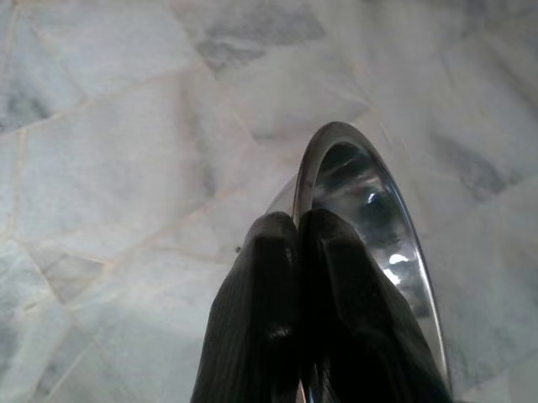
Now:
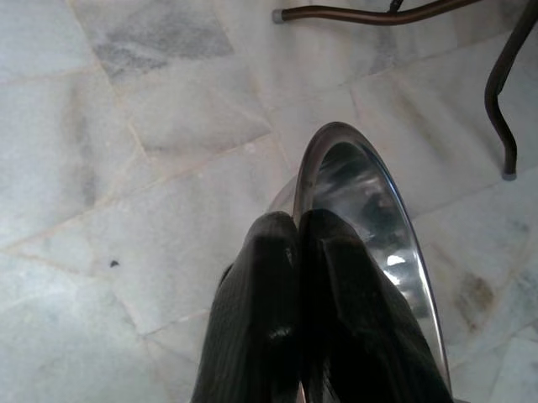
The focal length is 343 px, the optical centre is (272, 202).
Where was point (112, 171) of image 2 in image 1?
[226, 163]
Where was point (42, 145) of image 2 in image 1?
[161, 144]
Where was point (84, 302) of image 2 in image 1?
[216, 287]
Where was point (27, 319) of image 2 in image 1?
[170, 304]
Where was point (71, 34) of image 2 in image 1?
[173, 35]
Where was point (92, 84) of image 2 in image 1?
[198, 81]
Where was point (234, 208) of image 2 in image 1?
hidden
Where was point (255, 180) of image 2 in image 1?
hidden
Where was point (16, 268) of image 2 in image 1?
[155, 259]
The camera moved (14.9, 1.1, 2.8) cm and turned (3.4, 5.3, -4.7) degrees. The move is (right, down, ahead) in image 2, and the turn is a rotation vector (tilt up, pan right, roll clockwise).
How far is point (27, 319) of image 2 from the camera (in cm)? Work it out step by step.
Match in image 1: (170, 304)
Lens distortion: small
With the camera's turn undone = (170, 304) rotated by (-3.4, -5.3, 4.7) degrees = (123, 320)
Parallax in x = 123 - 27 = 96 px
Pixels from centre = 123 - 272 = -149 px
Depth = (focal length × move right - pixels from centre × move ahead) / parallax = (343 × 14.9 - (-149) × 2.8) / 96 = (5110.7 - (-417.2)) / 96 = 5527.9 / 96 = 57.6 cm
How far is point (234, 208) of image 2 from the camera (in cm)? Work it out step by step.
Match in image 1: hidden, so can't triangulate
Estimated depth ≈ 65.3 cm
